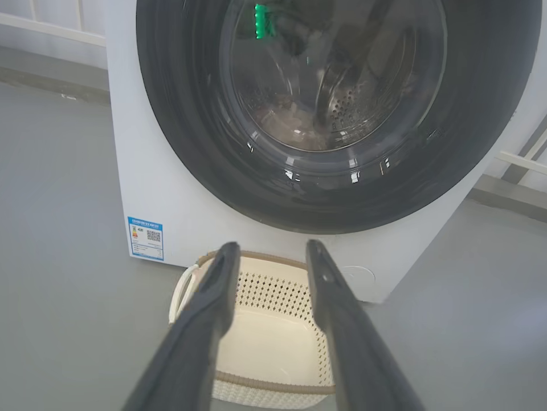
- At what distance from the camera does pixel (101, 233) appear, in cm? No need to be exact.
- Pixel (101, 233) sits about 63 cm away.
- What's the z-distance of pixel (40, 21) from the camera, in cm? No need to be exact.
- 86 cm.
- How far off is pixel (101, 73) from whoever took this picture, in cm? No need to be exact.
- Approximately 96 cm.
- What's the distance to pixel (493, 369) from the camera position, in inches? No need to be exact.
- It's about 23 in away.
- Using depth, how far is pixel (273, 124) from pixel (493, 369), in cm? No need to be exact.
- About 69 cm.
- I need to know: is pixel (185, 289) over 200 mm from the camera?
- Yes
